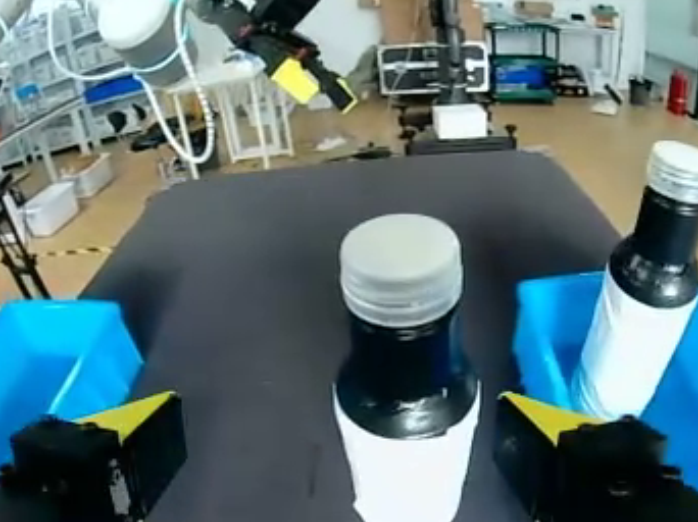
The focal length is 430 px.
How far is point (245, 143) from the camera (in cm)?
315.3
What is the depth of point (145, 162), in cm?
325.9
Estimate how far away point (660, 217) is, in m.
0.18
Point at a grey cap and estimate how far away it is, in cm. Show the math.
Pixel: (403, 262)
Edges: (341, 271), (462, 271)
Apparent span = 462 - 341 = 121 px
Physical span ≈ 3.8 cm
Depth = focal length × physical span / apparent span = 430 × 3.8 / 121 = 13.5 cm
